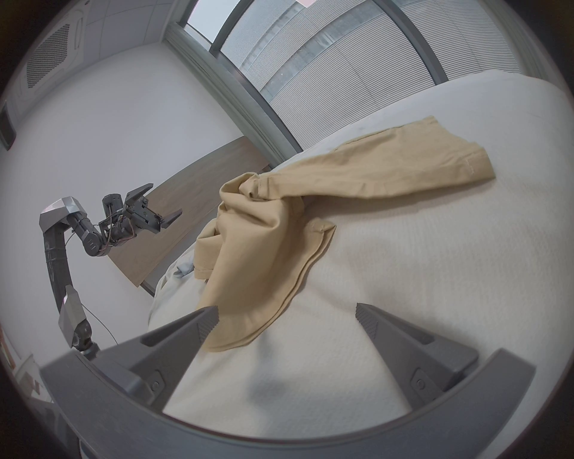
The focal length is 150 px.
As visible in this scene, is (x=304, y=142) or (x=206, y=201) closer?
(x=206, y=201)

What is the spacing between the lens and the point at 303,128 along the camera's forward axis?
1.400 meters

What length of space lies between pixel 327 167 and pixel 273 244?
0.495 feet

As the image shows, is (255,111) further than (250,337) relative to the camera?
Yes

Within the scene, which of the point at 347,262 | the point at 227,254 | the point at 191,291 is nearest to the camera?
the point at 347,262

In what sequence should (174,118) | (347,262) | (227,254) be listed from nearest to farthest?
(347,262), (227,254), (174,118)

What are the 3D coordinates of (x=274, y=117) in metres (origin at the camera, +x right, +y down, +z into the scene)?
(-0.127, -1.165, 1.389)

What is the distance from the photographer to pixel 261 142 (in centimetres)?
142.2

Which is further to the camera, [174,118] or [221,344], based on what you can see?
[174,118]

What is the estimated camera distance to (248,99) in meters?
1.164

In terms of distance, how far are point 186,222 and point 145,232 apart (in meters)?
0.294

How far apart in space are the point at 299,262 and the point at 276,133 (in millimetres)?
1515

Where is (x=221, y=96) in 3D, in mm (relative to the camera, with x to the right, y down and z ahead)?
(-674, -1382, 1225)

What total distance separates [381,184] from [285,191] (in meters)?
0.093

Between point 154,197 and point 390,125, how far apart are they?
129.7cm

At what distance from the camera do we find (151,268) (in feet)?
2.539

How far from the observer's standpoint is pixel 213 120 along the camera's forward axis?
4.139 ft

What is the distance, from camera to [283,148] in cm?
139.3

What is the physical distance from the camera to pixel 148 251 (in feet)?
2.578

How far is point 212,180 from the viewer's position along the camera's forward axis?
112.9 cm

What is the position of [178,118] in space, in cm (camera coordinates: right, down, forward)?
(-98.4, -100.5, 102.8)

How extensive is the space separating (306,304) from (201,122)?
1.736 m

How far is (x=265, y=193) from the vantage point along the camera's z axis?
0.166 meters
